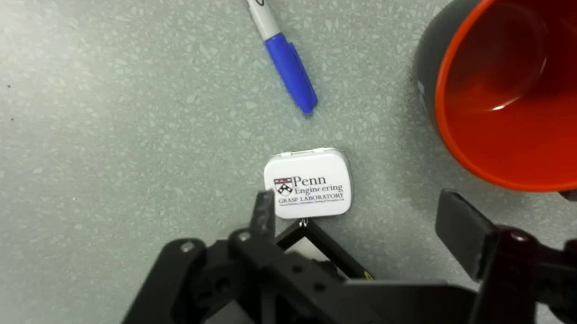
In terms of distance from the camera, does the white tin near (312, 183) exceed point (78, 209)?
Nope.
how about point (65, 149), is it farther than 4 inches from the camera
Yep.
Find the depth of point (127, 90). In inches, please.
9.4 inches.
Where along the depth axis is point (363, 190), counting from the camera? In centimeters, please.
24.6 centimeters.
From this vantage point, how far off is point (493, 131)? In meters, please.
0.182 meters.
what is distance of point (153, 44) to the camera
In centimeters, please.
22.2 centimeters.
